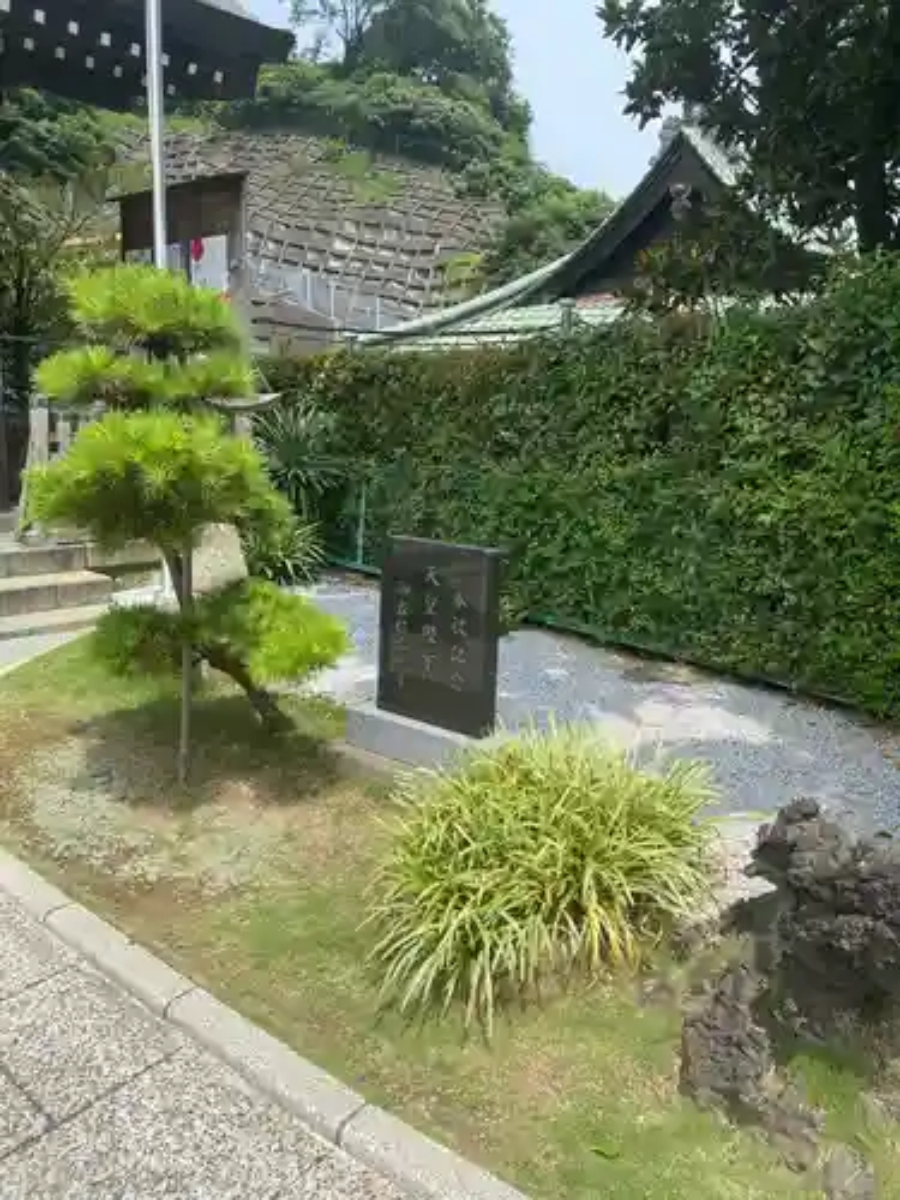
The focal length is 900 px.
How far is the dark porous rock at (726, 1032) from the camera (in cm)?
218.2
